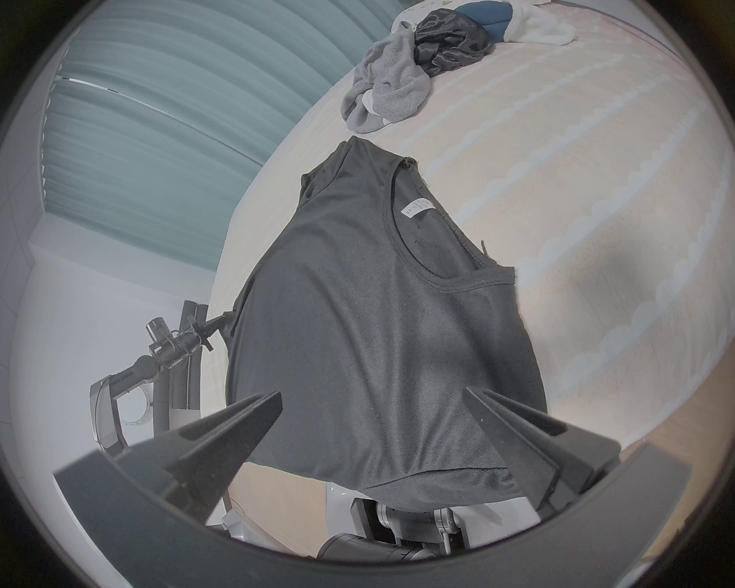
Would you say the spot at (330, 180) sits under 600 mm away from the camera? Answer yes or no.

Yes

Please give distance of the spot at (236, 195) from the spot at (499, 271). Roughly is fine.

Roughly 201 cm

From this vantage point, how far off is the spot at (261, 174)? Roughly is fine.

Roughly 107 cm

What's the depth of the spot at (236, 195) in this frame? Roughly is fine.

Roughly 145 cm

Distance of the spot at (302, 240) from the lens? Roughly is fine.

Roughly 33 cm

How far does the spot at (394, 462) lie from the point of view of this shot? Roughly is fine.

Roughly 14 cm

